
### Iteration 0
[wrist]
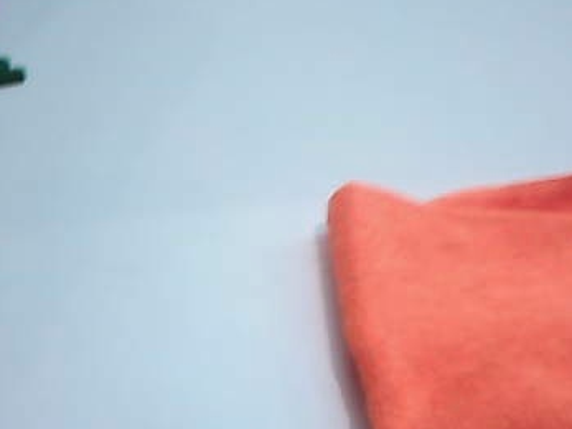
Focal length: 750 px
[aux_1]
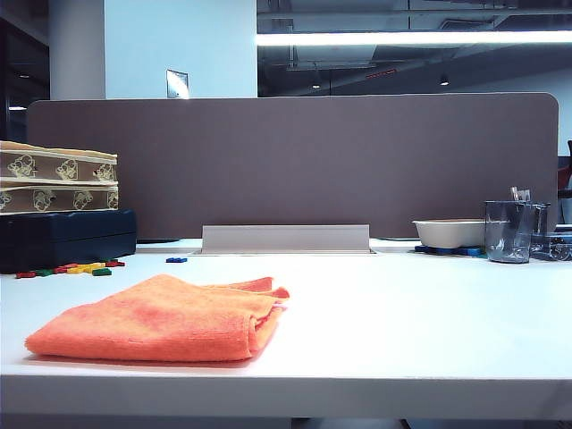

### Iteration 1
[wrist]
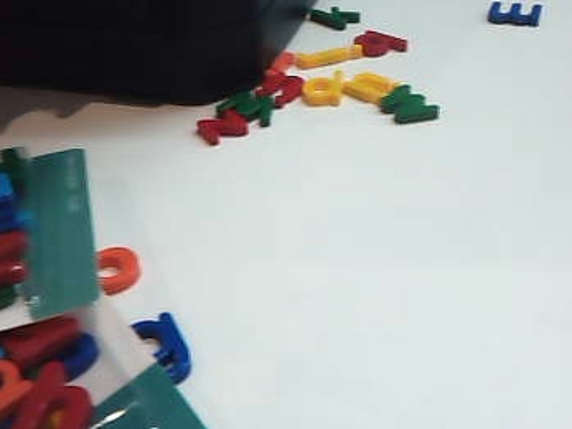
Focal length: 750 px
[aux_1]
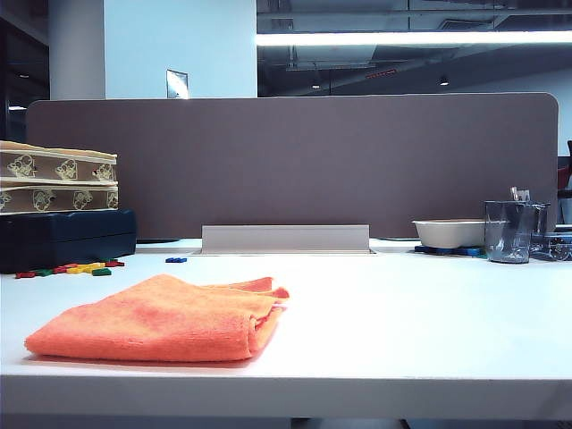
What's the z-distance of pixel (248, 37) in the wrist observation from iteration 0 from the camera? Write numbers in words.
Forty-five centimetres
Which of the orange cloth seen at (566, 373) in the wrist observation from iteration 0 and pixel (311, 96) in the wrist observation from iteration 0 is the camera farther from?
Pixel (311, 96) in the wrist observation from iteration 0
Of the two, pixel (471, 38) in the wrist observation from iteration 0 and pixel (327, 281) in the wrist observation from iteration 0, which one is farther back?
Pixel (471, 38) in the wrist observation from iteration 0
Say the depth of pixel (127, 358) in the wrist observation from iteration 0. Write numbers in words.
Twenty-six centimetres
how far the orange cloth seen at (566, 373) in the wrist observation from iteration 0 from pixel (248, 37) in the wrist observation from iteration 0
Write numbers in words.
Twenty-eight centimetres
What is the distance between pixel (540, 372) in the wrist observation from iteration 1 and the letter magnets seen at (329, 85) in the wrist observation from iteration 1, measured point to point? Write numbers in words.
Twenty-two centimetres
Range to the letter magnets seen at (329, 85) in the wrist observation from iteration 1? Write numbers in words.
Forty-three centimetres
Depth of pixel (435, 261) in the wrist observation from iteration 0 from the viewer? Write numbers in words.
Twenty-eight centimetres
